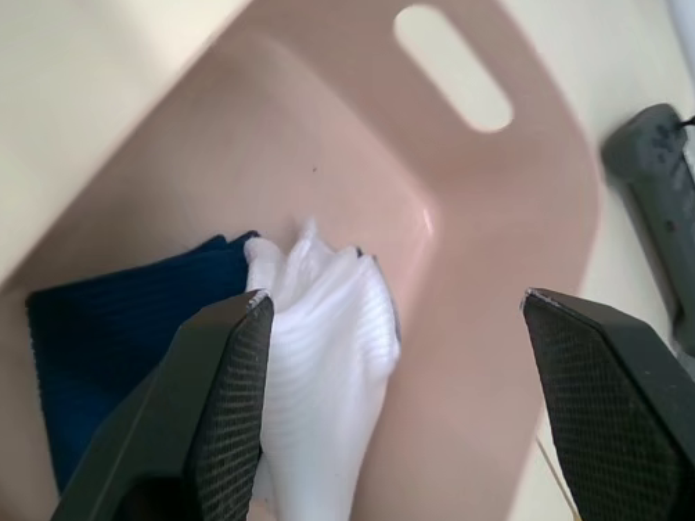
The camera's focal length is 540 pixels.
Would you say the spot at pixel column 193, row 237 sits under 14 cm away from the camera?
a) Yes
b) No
b)
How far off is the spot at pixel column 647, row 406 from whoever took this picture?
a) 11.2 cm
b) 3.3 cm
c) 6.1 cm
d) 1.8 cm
c)
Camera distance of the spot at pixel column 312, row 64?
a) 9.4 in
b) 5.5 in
a)
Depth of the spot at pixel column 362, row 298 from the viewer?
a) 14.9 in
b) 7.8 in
b)
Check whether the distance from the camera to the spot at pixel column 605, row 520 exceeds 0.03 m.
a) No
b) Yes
b)
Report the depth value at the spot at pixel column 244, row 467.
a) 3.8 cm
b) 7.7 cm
b)
